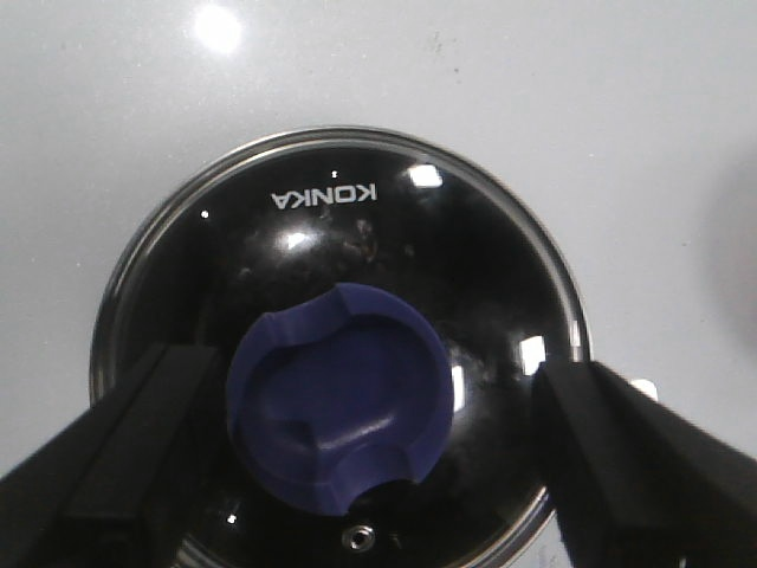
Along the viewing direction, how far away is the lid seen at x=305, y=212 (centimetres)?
19.8 centimetres.

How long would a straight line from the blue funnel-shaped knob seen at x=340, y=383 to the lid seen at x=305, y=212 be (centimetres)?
6.5 centimetres.

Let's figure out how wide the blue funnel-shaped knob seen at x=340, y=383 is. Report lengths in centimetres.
6.0 centimetres.

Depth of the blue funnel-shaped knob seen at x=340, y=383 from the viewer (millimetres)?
159 millimetres.

